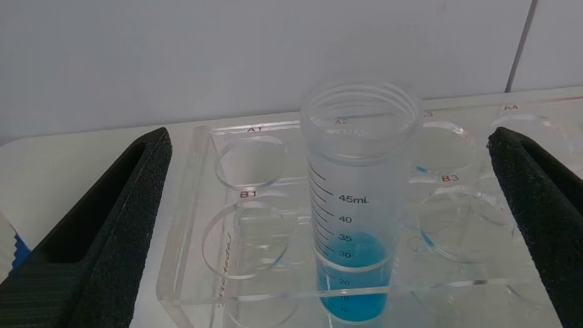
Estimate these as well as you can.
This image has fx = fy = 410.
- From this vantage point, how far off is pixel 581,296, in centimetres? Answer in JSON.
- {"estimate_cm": 7.9}
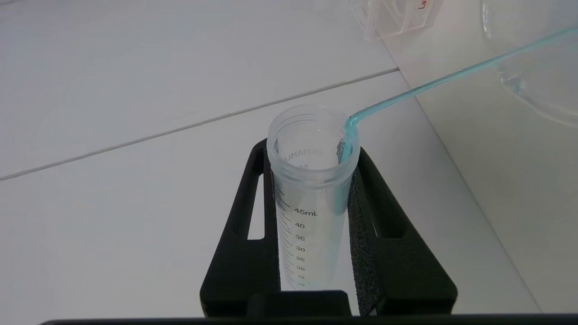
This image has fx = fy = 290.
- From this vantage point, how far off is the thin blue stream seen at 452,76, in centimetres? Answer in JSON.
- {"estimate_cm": 31.9}
